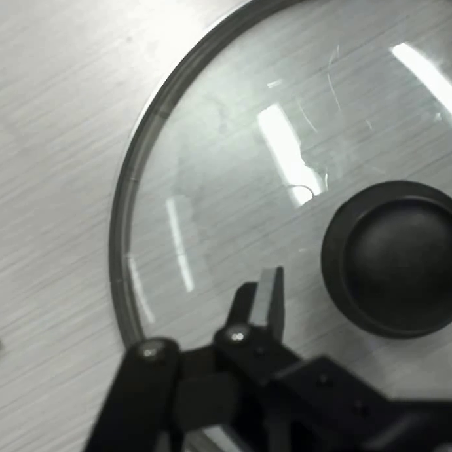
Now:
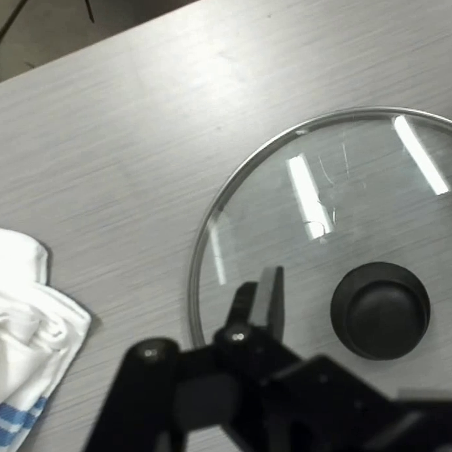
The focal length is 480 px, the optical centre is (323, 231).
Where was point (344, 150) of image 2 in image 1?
[311, 40]
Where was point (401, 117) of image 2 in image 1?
out of view
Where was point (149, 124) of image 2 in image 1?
[31, 50]
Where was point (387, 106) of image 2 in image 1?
out of view
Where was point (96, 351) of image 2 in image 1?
[0, 387]
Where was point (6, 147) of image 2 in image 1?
out of view
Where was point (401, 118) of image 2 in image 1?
out of view
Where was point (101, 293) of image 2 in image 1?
out of view
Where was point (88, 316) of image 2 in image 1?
out of view
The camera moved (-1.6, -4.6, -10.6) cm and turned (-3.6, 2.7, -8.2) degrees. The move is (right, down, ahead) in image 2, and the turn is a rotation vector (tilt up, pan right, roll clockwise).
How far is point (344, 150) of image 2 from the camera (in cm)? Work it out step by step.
Match in image 1: (311, 40)
Lens distortion: small
With the camera's turn undone = (311, 40) rotated by (3.6, -2.7, 8.2) degrees = (318, 3)
Disparity in y = 3 - 150 = -147 px
Pixels from centre = 3 - 231 = -228 px
Depth = (focal length × move down - pixels from centre × move ahead) / disparity = (480 × (-4.6) - (-228) × (-10.6)) / (-147) = (-2208 - 2416.8) / (-147) = -4624.8 / (-147) = 31.5 cm
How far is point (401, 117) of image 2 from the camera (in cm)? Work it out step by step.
Match in image 1: out of view, so can't triangulate
Estimated depth ≈ 31.0 cm
